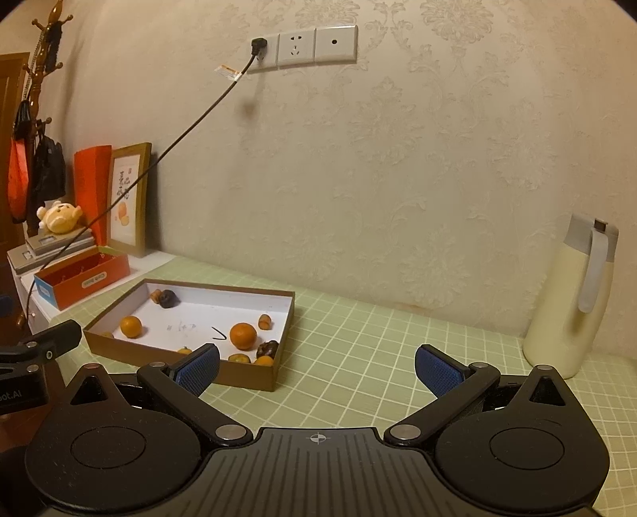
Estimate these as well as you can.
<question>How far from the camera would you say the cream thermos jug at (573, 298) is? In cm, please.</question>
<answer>32.6 cm, roughly.</answer>
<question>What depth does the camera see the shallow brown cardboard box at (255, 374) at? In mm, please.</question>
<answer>Maybe 358 mm.</answer>
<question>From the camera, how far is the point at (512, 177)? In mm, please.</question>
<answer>Estimated at 429 mm.</answer>
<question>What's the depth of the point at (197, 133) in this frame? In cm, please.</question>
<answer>I'd estimate 66.7 cm.</answer>
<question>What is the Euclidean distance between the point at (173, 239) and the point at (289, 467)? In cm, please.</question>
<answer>~90.3 cm</answer>
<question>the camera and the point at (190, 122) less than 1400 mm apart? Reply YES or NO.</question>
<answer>YES</answer>
